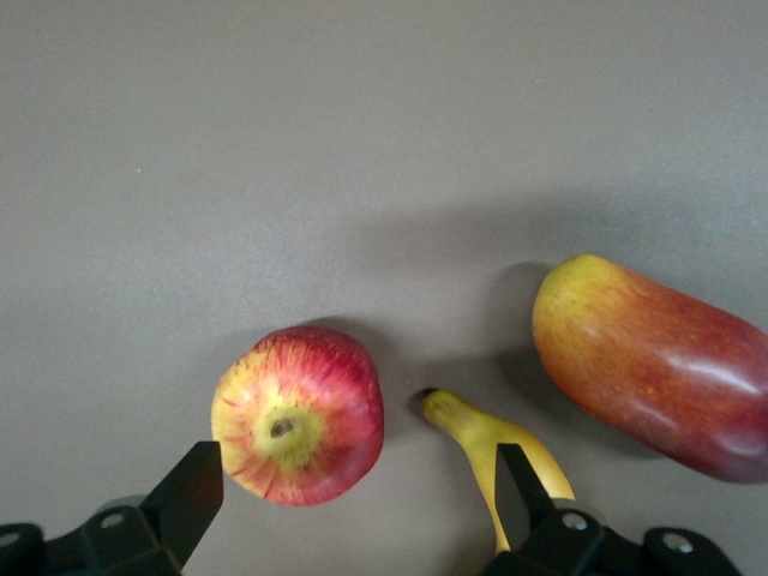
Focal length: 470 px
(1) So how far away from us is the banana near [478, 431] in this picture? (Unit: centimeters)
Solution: Approximately 21.2 cm
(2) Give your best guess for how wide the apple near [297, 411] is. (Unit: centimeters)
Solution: Approximately 6.6 cm
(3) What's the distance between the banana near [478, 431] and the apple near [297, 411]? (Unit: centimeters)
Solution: Approximately 8.7 cm
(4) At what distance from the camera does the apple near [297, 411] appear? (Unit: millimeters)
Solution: Approximately 172 mm
